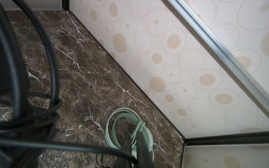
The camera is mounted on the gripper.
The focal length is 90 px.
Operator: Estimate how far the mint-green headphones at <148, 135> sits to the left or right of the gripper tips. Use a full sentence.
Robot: The left/right gap between the gripper fingers and the mint-green headphones at <148, 135> measures 2.3 in to the right.
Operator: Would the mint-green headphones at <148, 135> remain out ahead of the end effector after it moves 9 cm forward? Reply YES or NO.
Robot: YES
